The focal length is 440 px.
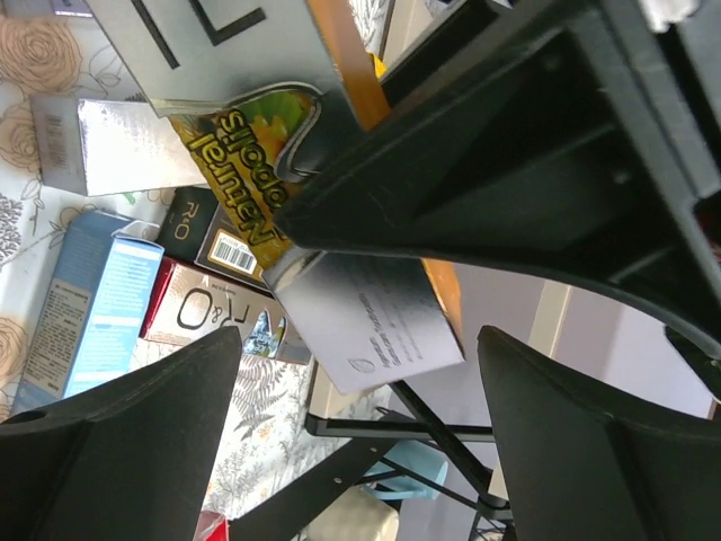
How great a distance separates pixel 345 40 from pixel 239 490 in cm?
43.8

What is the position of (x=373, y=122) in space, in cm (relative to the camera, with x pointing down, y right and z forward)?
(-3.9, 0.3, 11.2)

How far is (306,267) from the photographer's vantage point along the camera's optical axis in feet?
0.415

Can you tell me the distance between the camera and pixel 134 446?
0.081 m

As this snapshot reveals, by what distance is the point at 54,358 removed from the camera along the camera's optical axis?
22.2cm

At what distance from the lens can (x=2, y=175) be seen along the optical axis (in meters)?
0.203

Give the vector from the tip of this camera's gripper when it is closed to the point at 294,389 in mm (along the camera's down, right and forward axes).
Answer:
(104, -70, 329)

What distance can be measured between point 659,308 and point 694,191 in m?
0.032

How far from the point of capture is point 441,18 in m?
0.131

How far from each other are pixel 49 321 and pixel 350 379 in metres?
0.179

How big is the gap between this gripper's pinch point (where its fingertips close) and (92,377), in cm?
16.1

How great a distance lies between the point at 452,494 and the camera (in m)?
0.526

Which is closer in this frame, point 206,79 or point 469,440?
point 206,79

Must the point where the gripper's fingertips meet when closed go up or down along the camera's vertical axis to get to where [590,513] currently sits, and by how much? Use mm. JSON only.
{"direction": "down", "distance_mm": 21}

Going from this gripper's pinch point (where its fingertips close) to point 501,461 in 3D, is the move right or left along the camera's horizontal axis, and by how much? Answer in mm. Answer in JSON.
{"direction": "right", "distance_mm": 40}

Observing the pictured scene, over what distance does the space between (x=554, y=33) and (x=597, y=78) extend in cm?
1.1

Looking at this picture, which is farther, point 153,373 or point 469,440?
point 469,440

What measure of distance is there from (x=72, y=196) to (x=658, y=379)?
27.96 inches

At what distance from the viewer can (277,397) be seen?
45.3cm

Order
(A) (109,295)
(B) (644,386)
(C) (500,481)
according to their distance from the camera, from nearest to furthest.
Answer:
(A) (109,295), (C) (500,481), (B) (644,386)

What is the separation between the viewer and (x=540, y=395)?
0.094m

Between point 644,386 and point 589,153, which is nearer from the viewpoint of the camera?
point 589,153

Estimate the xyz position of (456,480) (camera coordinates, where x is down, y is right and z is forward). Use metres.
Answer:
(0.287, 0.134, 0.617)

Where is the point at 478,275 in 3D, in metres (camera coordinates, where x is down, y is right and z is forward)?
(0.000, 0.135, 0.510)

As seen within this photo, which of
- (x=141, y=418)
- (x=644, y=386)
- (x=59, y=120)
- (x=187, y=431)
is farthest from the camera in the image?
(x=644, y=386)

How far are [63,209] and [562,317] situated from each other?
379 mm

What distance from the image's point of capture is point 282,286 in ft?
0.429
